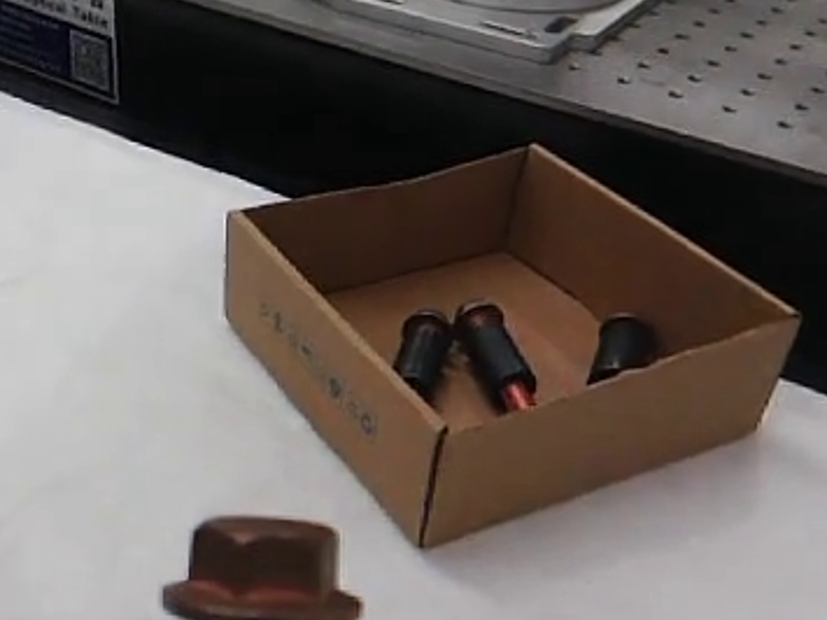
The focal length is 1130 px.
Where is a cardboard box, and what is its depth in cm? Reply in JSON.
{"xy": [516, 231], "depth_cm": 49.6}
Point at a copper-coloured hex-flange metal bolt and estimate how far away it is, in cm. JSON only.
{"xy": [264, 574], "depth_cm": 11.0}
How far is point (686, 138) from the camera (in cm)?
47.8
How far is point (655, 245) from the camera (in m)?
0.428
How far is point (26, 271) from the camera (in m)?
0.491
